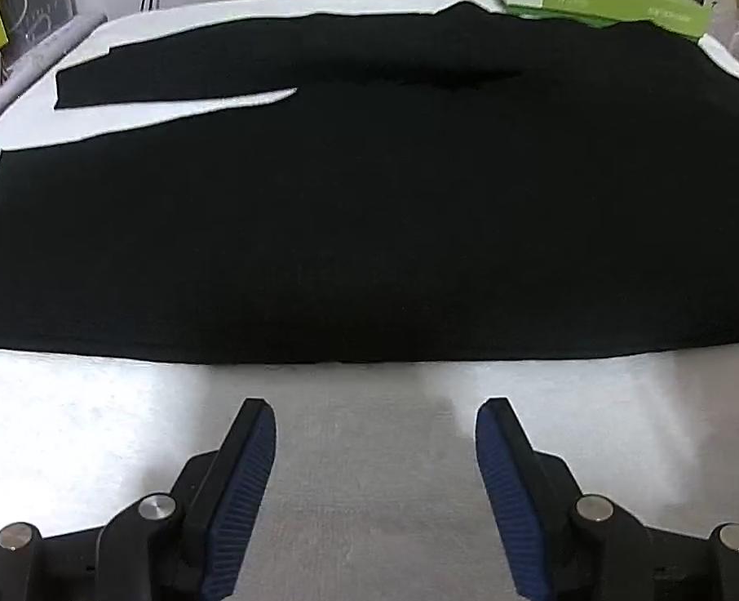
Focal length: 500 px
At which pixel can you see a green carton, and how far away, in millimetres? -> column 611, row 0, 410 mm
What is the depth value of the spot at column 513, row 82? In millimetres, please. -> 283 mm
